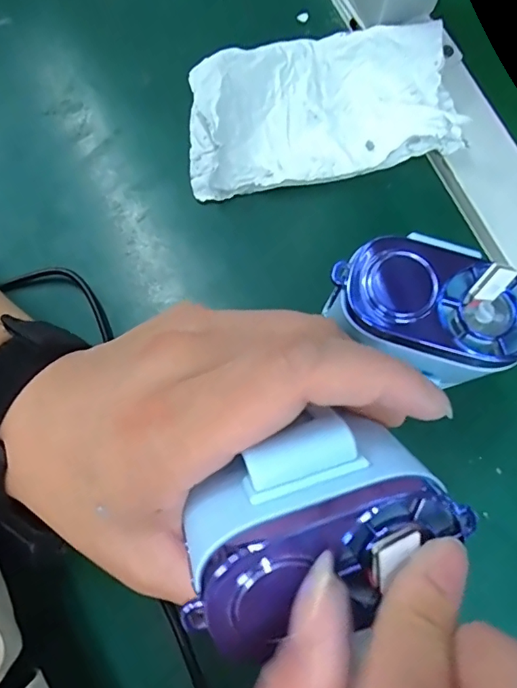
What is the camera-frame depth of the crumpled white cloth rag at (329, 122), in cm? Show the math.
Edge pixels: (188, 166), (467, 117)
Actual size across the view ≈ 14.6 cm
Size in pixels = sqrt((467 - 188)^2 + (166 - 117)^2) = 283 px
Focal length ≈ 510 px
Distance = focal length * actual size / size in pixels = 510 * 14.6 / 283 = 26.3 cm
